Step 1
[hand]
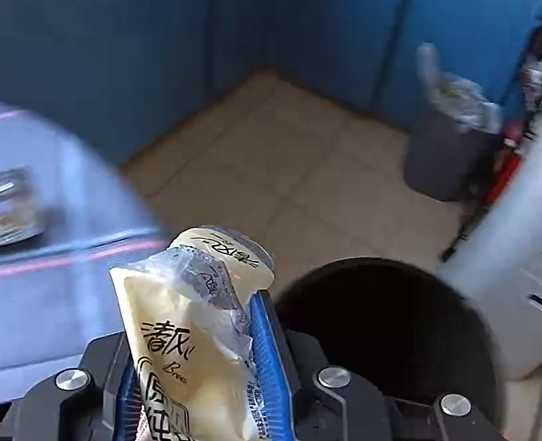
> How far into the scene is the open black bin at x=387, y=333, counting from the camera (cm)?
I'd say 39.9cm.
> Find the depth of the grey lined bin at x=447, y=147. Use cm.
Estimated at 107.0cm.
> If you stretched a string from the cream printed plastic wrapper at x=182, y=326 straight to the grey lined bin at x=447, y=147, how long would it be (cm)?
Estimated: 112.7cm.
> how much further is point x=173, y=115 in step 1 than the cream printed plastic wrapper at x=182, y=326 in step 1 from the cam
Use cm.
Around 105.4cm deeper.
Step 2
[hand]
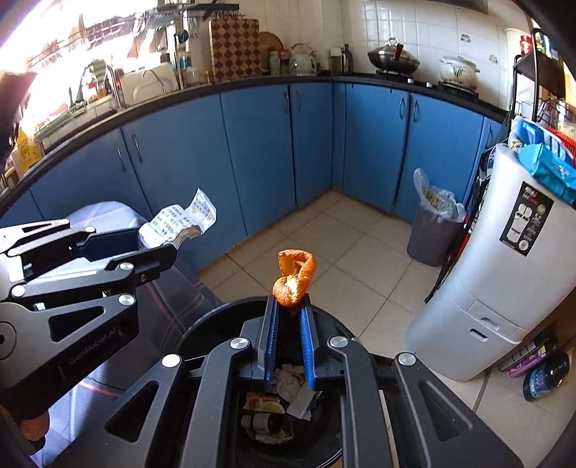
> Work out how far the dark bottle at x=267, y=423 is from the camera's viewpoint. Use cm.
Close to 29.2cm.
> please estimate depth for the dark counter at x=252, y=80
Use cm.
It's roughly 69.9cm from the lens.
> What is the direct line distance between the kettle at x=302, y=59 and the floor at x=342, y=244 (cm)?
Close to 120.9cm.
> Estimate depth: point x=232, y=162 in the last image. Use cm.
About 84.5cm.
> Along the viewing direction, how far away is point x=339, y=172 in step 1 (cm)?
122.3cm from the camera.
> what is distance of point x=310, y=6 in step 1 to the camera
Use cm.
Around 123.4cm.
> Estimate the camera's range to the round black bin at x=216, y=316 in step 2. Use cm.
It's 25.3cm away.
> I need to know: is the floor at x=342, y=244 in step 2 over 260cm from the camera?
No
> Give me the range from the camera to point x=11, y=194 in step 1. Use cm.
The depth is 22.1cm.
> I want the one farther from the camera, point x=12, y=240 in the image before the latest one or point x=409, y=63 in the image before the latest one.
Point x=409, y=63 in the image before the latest one is more distant.
